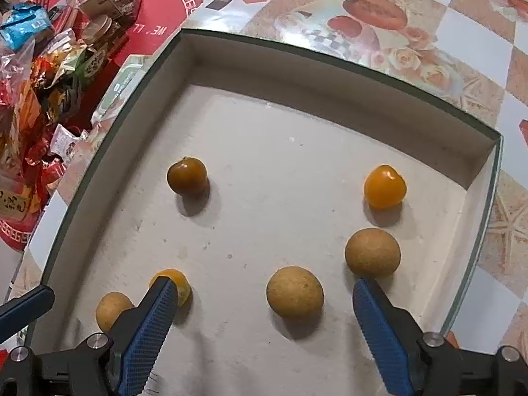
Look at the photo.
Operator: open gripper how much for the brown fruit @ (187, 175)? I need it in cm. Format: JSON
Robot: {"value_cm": 2.2}
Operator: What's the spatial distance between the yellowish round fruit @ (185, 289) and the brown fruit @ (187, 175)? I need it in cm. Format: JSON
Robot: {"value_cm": 6.1}
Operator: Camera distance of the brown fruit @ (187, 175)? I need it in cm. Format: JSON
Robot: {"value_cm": 15.4}
